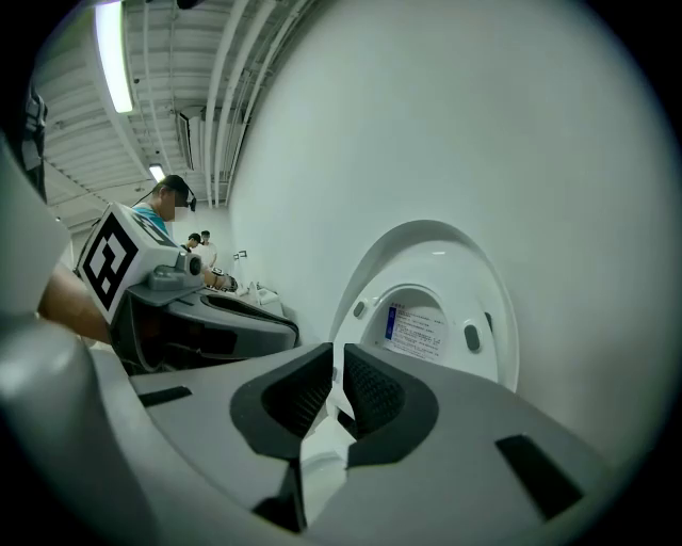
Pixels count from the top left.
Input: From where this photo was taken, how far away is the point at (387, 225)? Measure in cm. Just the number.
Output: 41.5
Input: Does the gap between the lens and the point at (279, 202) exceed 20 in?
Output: Yes
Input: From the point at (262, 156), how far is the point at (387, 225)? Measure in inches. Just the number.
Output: 57.6
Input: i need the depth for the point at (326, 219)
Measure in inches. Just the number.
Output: 25.0
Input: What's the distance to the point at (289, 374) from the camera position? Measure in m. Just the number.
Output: 0.064
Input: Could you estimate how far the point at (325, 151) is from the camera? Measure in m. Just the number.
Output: 0.578
